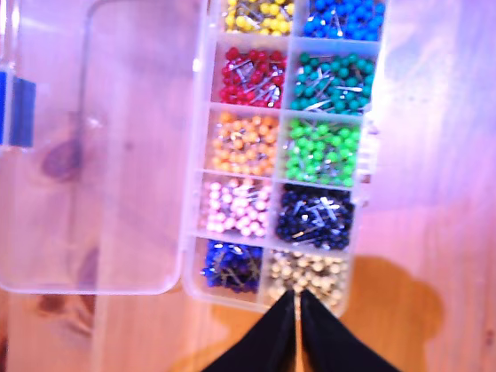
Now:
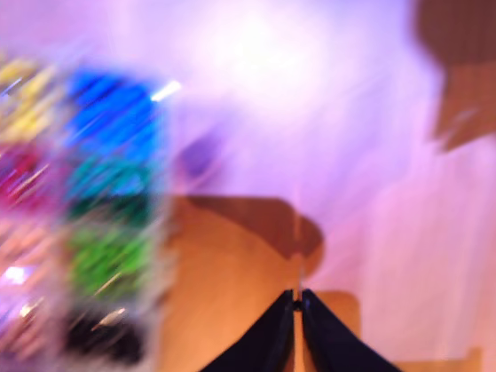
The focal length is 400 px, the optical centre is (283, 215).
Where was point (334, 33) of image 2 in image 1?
out of view
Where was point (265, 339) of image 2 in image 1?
on the gripper
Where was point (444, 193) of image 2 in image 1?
out of view
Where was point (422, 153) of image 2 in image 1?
out of view
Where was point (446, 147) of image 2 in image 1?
out of view
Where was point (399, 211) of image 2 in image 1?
out of view
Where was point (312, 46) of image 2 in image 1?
out of view
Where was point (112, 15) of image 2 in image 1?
out of view
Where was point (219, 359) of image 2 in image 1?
on the gripper
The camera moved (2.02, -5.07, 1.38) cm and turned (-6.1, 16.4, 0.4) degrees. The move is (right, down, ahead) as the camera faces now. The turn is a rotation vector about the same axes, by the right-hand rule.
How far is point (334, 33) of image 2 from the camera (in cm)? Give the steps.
Same point in image 1: out of view, so can't triangulate
Depth ≈ 13.4 cm
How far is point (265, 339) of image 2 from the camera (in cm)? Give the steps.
Same point in image 1: it moves with the camera, so can't triangulate
Depth ≈ 9.7 cm
